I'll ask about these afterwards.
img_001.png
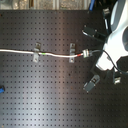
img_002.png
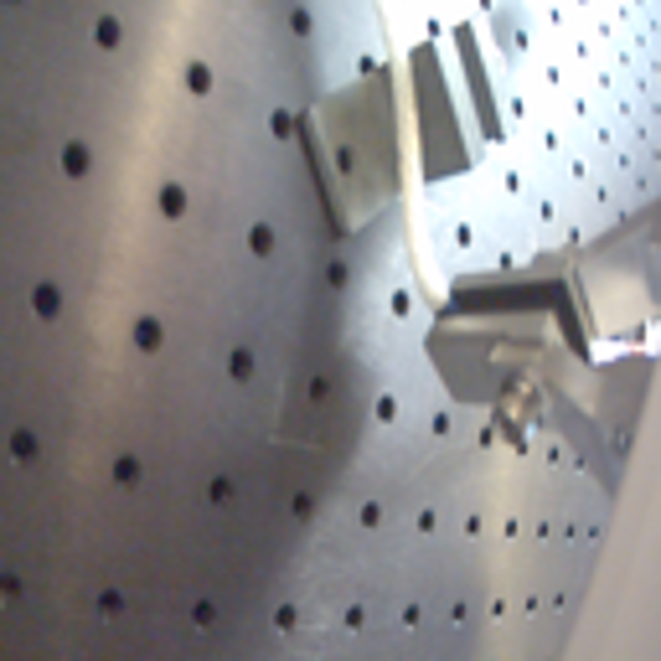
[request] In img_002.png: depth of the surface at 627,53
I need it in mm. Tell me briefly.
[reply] Maybe 273 mm.
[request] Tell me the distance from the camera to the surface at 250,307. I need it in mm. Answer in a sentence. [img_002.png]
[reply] That's 137 mm.
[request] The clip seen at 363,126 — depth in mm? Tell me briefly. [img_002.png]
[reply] Estimated at 153 mm.
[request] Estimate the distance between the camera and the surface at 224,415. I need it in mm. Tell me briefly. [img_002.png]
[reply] 133 mm, roughly.
